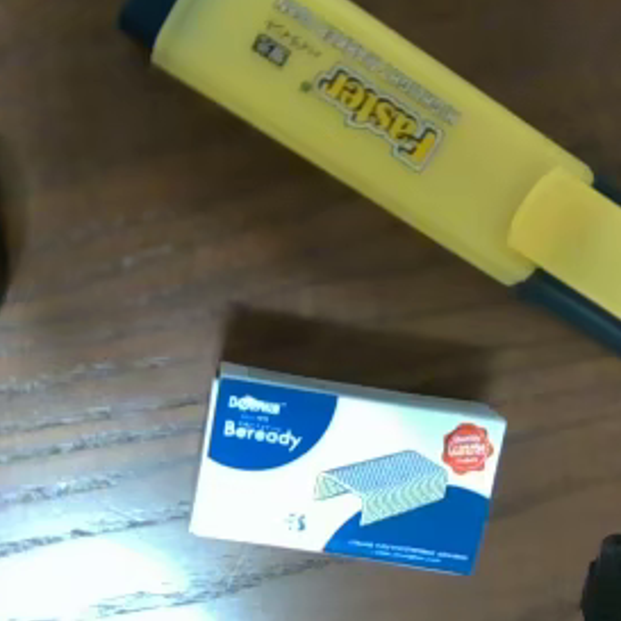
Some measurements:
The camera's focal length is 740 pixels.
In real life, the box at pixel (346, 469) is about 5.2 cm long.
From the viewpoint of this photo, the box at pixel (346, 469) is 12.9 cm away.
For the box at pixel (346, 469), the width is 3.1 cm.
